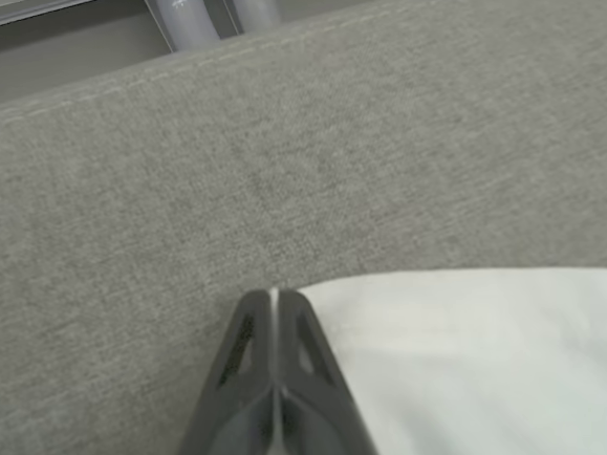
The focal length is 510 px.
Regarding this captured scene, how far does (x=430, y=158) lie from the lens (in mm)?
132

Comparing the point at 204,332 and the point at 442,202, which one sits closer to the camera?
the point at 204,332

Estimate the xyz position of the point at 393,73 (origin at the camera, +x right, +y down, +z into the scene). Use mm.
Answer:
(24, -42, 143)

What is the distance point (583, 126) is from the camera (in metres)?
0.143

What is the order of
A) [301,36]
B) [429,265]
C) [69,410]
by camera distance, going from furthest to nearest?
[301,36], [429,265], [69,410]

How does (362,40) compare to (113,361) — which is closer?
(113,361)

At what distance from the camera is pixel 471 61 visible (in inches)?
5.88

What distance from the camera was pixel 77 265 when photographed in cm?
10.6

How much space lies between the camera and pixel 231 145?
0.412 feet

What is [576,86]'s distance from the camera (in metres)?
0.150

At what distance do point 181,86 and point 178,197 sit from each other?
0.107ft

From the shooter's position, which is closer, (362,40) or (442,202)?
(442,202)

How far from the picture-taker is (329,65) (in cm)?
14.2

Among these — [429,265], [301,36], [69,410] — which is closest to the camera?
[69,410]

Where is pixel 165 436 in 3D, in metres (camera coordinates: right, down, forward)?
(-0.026, 0.039, 0.093)

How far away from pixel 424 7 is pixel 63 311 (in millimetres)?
130

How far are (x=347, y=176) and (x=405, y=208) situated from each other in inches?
0.62

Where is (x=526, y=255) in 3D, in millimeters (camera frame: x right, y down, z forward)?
(53, 7, 122)

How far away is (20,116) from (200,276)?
6.0 cm

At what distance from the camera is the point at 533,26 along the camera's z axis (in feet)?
0.524

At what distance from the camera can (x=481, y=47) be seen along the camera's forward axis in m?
0.153

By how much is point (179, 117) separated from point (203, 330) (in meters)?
0.055
